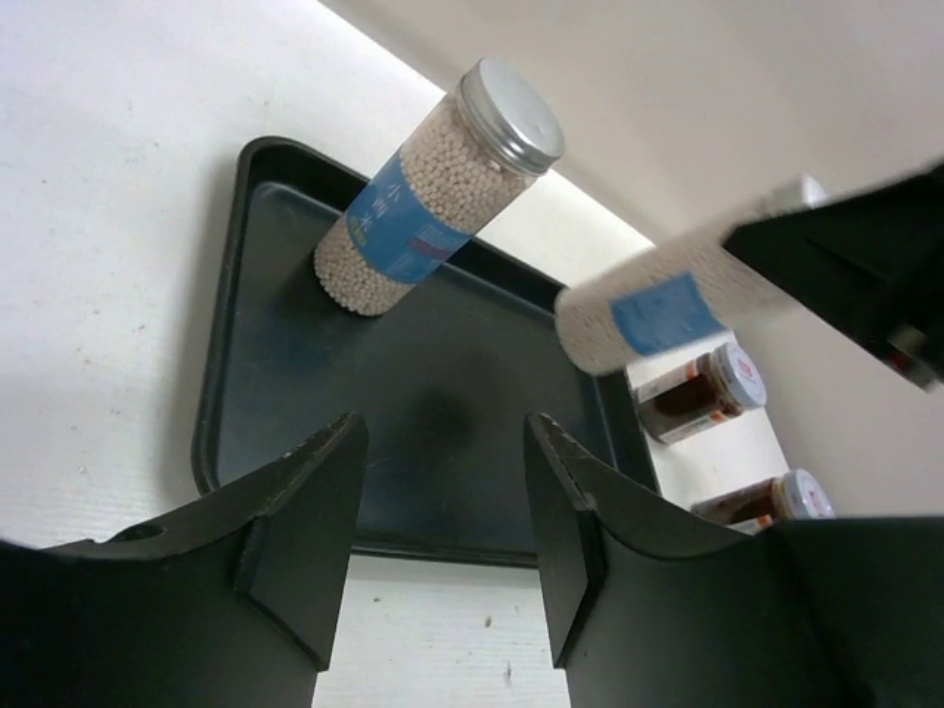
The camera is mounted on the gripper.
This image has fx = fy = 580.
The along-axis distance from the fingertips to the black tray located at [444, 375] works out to 14.8 centimetres.
